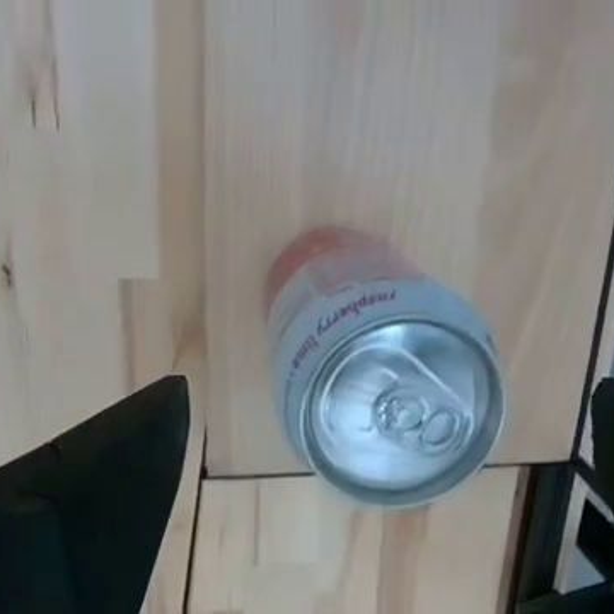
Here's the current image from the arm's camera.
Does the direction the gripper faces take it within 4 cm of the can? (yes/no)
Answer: yes
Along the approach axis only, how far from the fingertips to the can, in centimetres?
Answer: 4.7 cm
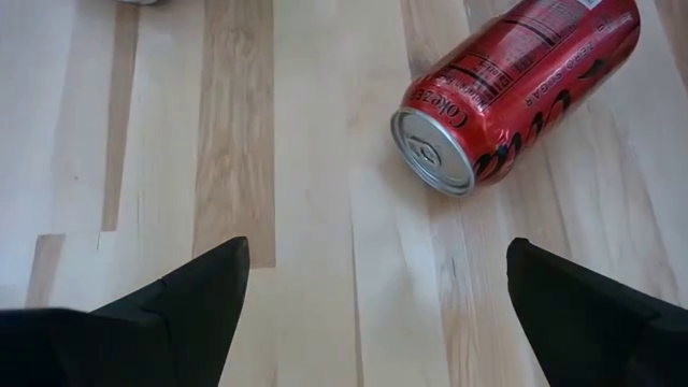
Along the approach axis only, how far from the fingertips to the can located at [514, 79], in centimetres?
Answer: 6.1 cm
